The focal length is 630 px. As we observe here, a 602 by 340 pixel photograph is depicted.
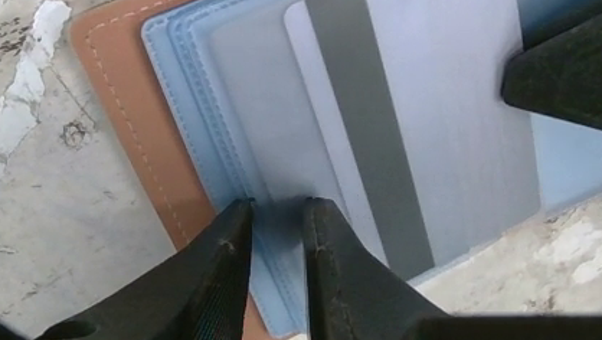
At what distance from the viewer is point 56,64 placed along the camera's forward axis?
129 mm

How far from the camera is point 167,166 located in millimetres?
144

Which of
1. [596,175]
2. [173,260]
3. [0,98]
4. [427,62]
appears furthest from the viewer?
[596,175]

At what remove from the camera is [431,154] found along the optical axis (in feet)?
0.53

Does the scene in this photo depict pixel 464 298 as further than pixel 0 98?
Yes

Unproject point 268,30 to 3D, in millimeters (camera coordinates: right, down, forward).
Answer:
(-7, -30, 135)

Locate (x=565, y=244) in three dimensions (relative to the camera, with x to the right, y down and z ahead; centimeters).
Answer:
(8.6, 2.4, 20.3)

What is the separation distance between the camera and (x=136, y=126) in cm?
13.8

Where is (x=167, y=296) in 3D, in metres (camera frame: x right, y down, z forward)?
(-0.018, 0.017, 0.087)

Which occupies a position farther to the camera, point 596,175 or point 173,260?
point 596,175

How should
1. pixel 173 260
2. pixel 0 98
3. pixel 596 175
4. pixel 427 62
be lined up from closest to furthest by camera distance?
pixel 173 260, pixel 0 98, pixel 427 62, pixel 596 175

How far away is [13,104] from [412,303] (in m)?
0.09

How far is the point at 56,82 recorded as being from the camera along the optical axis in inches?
5.14

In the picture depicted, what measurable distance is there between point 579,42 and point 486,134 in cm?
3.6

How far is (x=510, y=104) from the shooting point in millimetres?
154

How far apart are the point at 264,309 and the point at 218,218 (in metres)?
0.05

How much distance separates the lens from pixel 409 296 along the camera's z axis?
87 mm

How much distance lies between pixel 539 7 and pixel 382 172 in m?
0.06

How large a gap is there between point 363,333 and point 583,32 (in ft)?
0.32

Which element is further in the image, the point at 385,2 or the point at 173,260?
the point at 385,2

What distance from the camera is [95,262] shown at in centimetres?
15.2

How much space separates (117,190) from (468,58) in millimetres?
90

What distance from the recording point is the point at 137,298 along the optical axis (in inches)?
3.41
